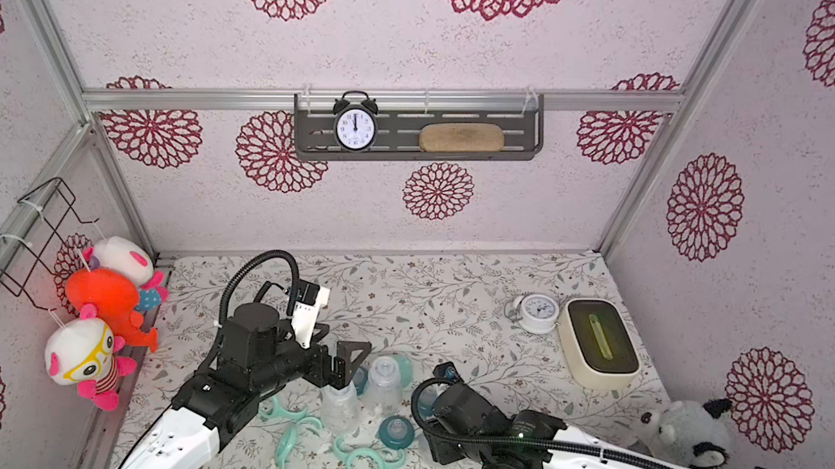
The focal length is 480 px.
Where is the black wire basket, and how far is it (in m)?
(44, 220), 0.806 m
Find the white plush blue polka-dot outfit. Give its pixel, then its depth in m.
(126, 256), 0.952 m
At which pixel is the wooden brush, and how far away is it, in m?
(433, 137), 0.926 m
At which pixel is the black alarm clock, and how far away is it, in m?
(356, 123), 0.912 m
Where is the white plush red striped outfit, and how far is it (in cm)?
(82, 350), 81.9 cm
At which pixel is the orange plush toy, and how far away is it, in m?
(106, 290), 0.891 m
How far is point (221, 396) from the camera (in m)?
0.56
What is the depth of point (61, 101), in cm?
92.1
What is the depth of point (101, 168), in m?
1.04
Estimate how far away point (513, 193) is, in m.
1.15
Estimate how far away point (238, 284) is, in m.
0.56
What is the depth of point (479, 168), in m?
1.10
